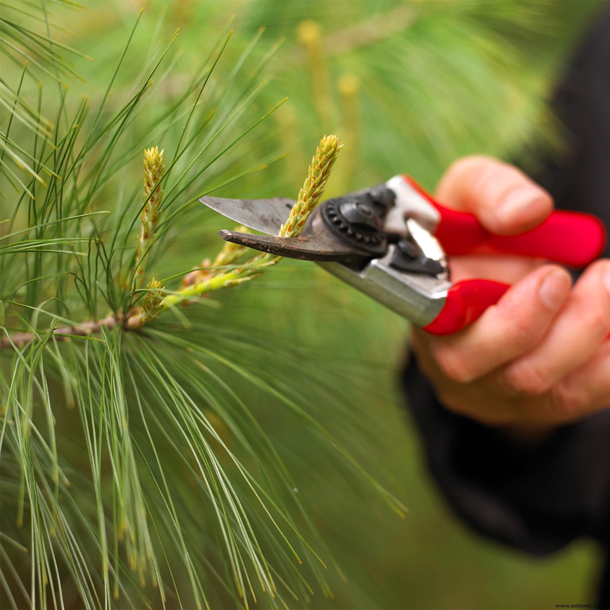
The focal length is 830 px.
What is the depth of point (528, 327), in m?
0.434
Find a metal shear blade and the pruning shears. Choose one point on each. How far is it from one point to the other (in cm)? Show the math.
Metal shear blade: pixel (253, 211), depth ~ 37.6 cm
Pruning shears: pixel (407, 248), depth ~ 42.3 cm
Gap in the image plane ~ 7.7 cm
Depth gap = 42.3 - 37.6 = 4.7 cm
Distance = sqrt(gap in the image plane**2 + depth gap**2) = sqrt(7.7**2 + 4.7**2) = 9.0 cm
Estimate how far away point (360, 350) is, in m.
0.639
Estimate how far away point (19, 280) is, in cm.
40.4
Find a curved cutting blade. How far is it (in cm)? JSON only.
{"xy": [299, 246], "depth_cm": 36.5}
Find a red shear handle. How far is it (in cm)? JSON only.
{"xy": [533, 243], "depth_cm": 50.8}
